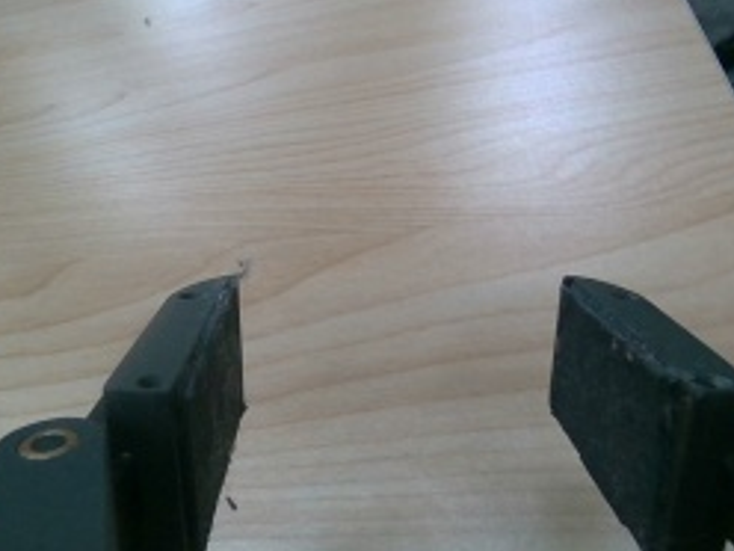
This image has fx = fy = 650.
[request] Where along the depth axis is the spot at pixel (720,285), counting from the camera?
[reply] Its depth is about 5.9 inches.
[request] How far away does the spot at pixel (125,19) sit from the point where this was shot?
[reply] Roughly 12.5 inches from the viewpoint.
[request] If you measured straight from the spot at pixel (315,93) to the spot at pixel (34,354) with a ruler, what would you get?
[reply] Estimated: 5.2 inches.
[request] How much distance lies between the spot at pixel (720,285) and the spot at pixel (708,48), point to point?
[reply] roughly 3.9 inches
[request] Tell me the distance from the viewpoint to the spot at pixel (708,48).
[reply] 8.3 inches, roughly.
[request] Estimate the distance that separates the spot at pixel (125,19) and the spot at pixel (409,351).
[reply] Approximately 10.0 inches.
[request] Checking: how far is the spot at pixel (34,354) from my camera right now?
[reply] About 7.0 inches.
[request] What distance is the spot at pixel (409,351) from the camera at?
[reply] It's about 6.1 inches away.
